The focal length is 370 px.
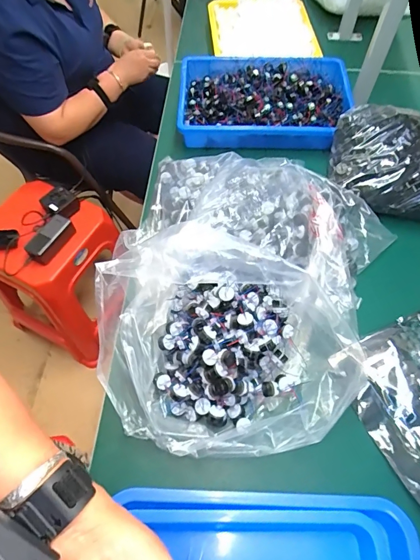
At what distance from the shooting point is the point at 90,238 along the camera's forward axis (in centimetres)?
102.4

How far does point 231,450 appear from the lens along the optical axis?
47.3 centimetres

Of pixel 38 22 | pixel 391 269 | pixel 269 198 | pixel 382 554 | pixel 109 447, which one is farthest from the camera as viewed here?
pixel 38 22

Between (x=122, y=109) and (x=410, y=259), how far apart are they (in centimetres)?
104.7

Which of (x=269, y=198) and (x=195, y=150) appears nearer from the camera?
(x=269, y=198)

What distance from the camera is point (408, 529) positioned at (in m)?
0.447

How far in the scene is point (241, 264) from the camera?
0.487 meters

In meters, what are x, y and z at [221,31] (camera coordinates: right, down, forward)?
(0.033, -0.691, 1.041)

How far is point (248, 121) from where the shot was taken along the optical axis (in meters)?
0.786

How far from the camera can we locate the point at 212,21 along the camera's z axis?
3.417 feet

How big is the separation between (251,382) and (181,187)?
356 mm

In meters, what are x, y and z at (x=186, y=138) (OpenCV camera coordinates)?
(-0.049, -0.298, 0.786)

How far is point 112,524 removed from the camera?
0.292 metres

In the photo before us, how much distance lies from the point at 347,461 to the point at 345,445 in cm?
2.2

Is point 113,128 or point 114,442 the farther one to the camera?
point 113,128

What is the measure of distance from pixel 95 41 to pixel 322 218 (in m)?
0.934

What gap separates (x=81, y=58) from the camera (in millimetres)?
1083

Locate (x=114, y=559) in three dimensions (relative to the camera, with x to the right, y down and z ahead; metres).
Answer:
(-0.072, 0.211, 0.282)

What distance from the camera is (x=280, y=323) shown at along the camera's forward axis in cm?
53.4

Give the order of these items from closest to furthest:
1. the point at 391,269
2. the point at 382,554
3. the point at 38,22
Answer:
the point at 382,554, the point at 391,269, the point at 38,22

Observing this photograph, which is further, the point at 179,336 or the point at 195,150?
the point at 195,150

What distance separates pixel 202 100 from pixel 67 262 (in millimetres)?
534

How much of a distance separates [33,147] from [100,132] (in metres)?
0.236
